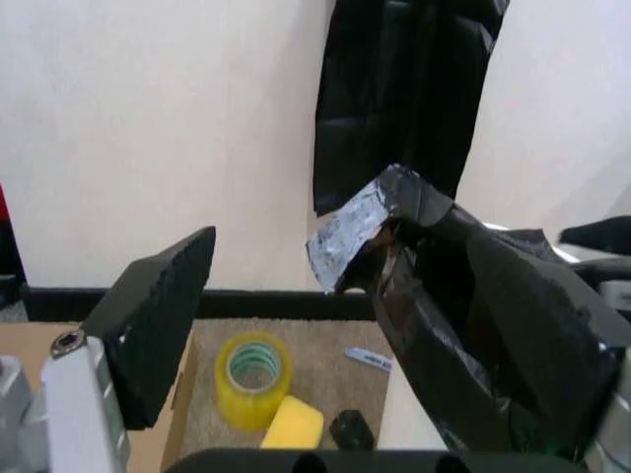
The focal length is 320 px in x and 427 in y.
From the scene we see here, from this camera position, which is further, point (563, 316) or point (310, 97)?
point (310, 97)

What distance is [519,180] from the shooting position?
2.049 feet

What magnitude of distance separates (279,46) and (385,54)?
15.7cm

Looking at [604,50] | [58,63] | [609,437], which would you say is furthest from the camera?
[604,50]

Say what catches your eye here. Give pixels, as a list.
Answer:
- garbage bag (463, 325)

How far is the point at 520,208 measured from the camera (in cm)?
64.9

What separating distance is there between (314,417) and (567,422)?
44.0 cm

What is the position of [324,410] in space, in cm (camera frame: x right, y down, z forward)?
(1.6, 21.2, 52.7)

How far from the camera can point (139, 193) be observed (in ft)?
1.714

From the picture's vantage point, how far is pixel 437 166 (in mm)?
508

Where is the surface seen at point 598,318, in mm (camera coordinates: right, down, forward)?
(69, 15, 78)

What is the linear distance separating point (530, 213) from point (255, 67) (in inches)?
23.02

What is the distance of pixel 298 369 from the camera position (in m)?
0.577

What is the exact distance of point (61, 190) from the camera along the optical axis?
50.0cm

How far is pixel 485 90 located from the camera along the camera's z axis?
0.547 metres

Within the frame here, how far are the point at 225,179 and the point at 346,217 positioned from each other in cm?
25.8

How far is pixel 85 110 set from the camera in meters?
0.465

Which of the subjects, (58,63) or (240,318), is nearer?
(58,63)
